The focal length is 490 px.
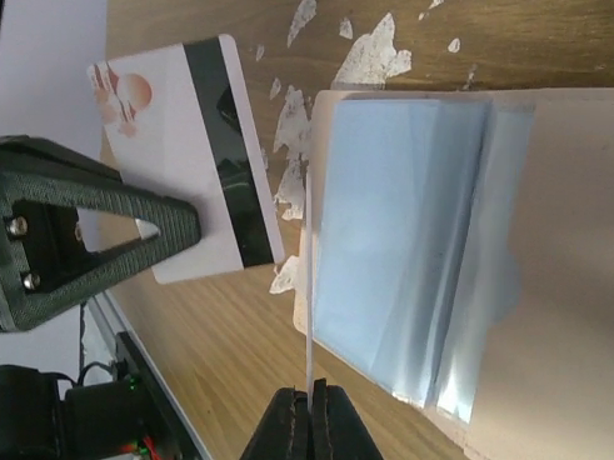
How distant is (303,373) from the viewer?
0.745ft

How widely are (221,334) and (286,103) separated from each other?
0.15m

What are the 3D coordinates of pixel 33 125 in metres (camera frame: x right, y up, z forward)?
(-0.326, 0.124, 0.583)

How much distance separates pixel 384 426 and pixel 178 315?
0.23 m

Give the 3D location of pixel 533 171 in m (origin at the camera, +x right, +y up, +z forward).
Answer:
(0.058, 0.015, 0.126)

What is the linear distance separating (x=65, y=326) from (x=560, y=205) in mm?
707

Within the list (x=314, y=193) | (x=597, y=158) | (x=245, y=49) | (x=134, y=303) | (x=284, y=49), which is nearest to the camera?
(x=597, y=158)

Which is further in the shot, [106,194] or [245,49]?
[245,49]

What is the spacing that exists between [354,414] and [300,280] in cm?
15.0

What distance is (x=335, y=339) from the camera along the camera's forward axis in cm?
18.7

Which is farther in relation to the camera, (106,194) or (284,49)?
(284,49)

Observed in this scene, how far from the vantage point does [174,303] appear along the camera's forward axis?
376mm

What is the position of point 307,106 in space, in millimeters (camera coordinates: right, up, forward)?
(0, 55, 222)

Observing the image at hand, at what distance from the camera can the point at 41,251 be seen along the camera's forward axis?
18.2 cm

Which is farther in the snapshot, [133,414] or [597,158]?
[133,414]

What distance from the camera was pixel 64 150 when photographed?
0.19 meters

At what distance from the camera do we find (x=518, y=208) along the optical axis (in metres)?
0.13

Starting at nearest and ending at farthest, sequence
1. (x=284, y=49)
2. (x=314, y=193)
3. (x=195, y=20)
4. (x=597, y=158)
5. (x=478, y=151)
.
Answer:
(x=597, y=158) < (x=478, y=151) < (x=314, y=193) < (x=284, y=49) < (x=195, y=20)

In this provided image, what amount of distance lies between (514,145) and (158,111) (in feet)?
0.38

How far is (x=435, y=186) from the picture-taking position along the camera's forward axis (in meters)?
0.15

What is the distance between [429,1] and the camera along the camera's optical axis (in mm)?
163

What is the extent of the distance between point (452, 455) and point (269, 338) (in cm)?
12.0

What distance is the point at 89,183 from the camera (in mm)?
173
